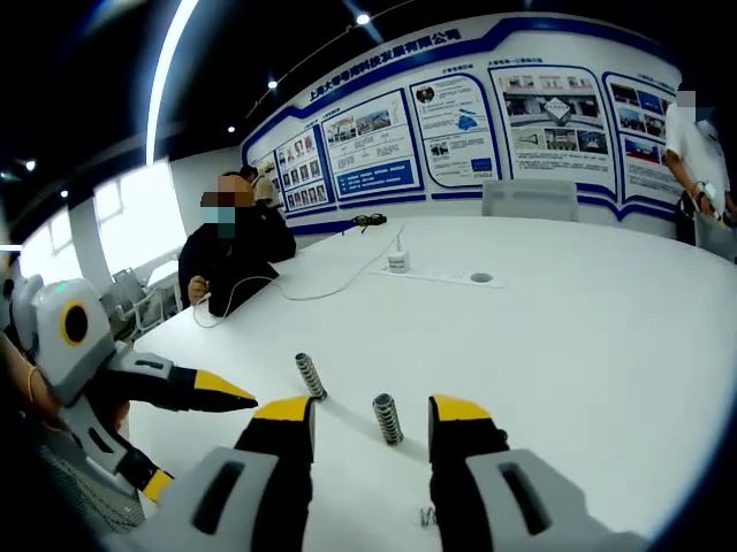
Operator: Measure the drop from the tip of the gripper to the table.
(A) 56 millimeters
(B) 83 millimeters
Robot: B
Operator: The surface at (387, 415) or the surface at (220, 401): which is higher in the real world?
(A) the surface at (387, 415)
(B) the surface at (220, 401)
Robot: B
